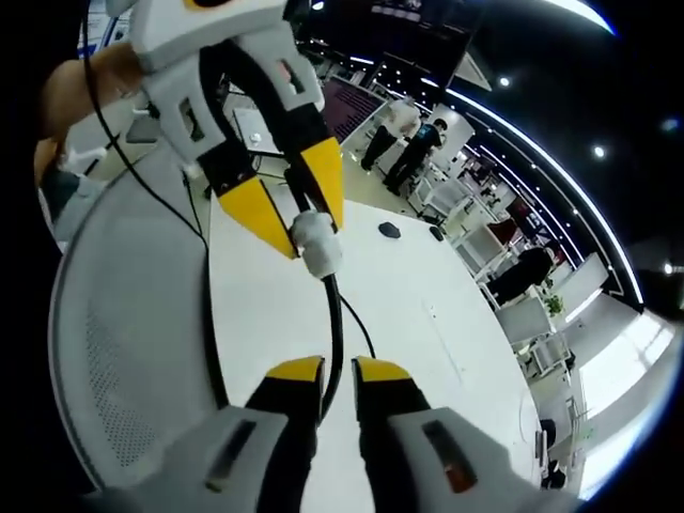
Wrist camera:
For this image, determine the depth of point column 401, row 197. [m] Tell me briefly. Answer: Point column 401, row 197 sits 4.009 m from the camera.
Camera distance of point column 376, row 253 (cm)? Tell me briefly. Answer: Along the camera's viewing axis, point column 376, row 253 is 70.1 cm out.
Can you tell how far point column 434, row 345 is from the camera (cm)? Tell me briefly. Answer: The estimated depth of point column 434, row 345 from the camera is 55.4 cm.
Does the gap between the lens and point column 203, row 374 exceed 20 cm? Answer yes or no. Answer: yes
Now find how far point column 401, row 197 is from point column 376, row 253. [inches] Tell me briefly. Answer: The estimated distance from point column 401, row 197 to point column 376, row 253 is 143.3 in.
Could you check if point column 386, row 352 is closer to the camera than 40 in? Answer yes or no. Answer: yes
